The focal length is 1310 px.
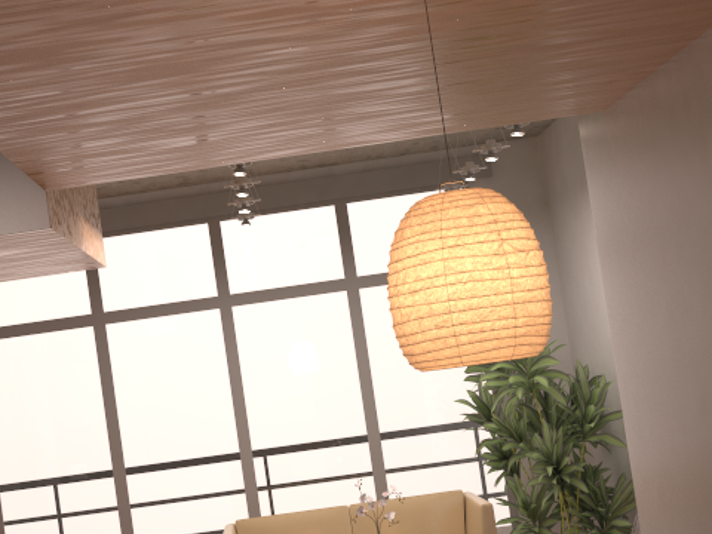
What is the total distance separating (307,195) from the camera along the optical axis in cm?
1045

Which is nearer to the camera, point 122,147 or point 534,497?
point 122,147

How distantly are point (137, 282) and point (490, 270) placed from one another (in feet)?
24.3

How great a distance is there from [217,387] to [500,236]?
23.8 ft

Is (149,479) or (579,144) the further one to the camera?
(149,479)

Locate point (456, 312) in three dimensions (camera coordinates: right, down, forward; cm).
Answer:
(24, 11, 323)

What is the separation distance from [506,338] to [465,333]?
0.34ft

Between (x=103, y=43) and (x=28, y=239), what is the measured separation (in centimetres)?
276

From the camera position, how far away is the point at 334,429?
408 inches

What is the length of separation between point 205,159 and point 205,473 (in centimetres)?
497

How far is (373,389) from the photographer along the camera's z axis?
10399mm

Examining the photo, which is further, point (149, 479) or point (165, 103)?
point (149, 479)

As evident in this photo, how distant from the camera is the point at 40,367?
10.2 meters

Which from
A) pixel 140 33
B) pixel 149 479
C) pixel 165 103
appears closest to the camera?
pixel 140 33

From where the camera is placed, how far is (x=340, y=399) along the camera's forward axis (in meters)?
10.4

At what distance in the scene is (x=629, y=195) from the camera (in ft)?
19.5

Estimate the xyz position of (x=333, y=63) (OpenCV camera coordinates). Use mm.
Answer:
(-79, -668, 4350)

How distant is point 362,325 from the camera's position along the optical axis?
10434mm

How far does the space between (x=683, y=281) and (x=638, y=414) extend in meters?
1.08

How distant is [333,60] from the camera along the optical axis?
4.31 m

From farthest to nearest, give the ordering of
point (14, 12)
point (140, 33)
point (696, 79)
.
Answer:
point (696, 79)
point (140, 33)
point (14, 12)

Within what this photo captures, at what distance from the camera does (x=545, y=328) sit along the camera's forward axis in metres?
3.34

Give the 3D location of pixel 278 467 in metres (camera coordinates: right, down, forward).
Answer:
(-0.62, 1.59, 10.30)
